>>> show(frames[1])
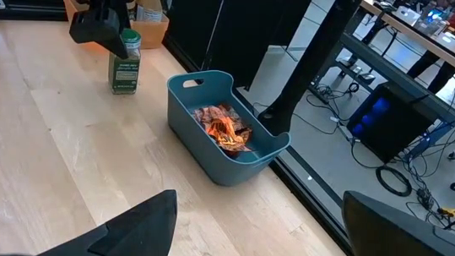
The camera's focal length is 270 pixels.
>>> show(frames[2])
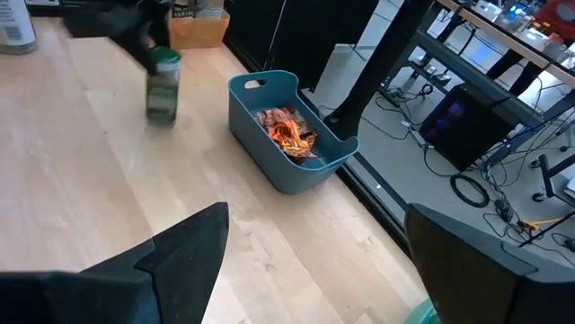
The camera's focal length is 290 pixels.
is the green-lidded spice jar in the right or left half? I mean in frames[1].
left

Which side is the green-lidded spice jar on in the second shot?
left

